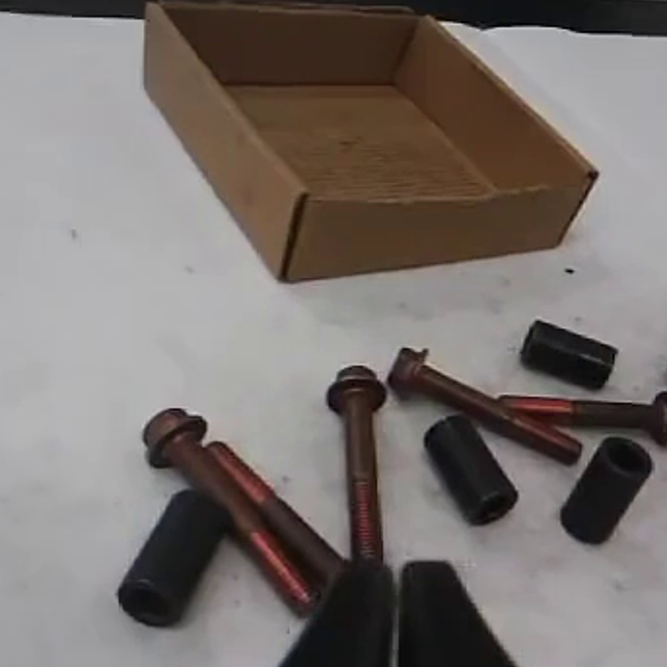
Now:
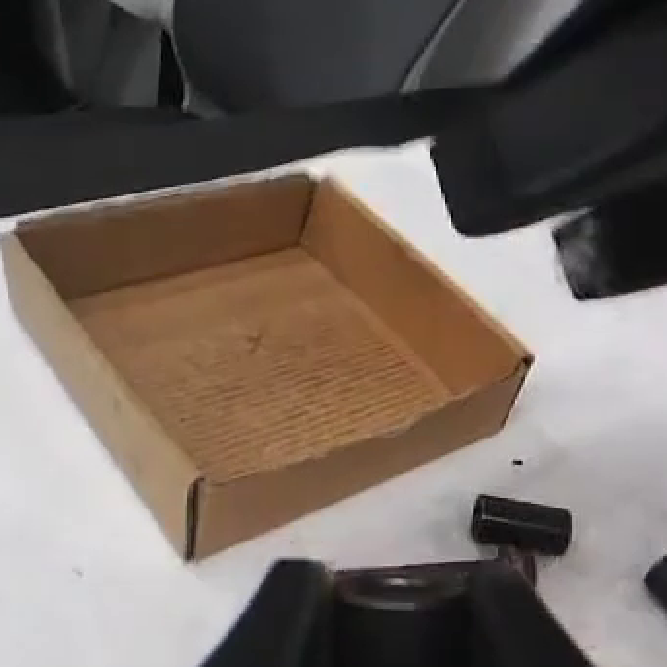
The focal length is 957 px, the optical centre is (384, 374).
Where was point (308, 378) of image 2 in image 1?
[392, 179]
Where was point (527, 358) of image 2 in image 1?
[592, 174]
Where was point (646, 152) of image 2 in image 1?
moved
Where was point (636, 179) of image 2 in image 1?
moved
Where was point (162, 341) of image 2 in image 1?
[268, 129]
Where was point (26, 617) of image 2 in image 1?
[148, 289]
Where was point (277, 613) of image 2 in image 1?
on the gripper
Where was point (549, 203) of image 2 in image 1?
moved
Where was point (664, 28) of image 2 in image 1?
moved
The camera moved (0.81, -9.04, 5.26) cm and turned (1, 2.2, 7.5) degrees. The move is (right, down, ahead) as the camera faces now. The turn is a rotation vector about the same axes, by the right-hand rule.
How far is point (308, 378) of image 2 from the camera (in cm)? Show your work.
Same point in image 1: (392, 179)
Lens distortion: small
With the camera's turn undone = (392, 179) rotated by (-1, -2.2, -7.5) degrees = (331, 199)
Disparity in y = 199 - 378 = -179 px
Pixels from centre = 199 - 374 = -175 px
Depth = (focal length * move down - pixels from centre * move ahead) / disparity = (957 * (-9.04) - (-175) * 5.26) / (-179) = (-8651.28 - (-920.5)) / (-179) = -7730.78 / (-179) = 43.2 cm
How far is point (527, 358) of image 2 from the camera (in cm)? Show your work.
Same point in image 1: (592, 174)
Lens distortion: small
With the camera's turn undone = (592, 174) rotated by (-1, -2.2, -7.5) degrees = (527, 170)
Disparity in y = 170 - 358 = -188 px
Pixels from centre = 170 - 374 = -204 px
Depth = (focal length * move down - pixels from centre * move ahead) / disparity = (957 * (-9.04) - (-204) * 5.26) / (-188) = (-8651.28 - (-1073.04)) / (-188) = -7578.24 / (-188) = 40.3 cm
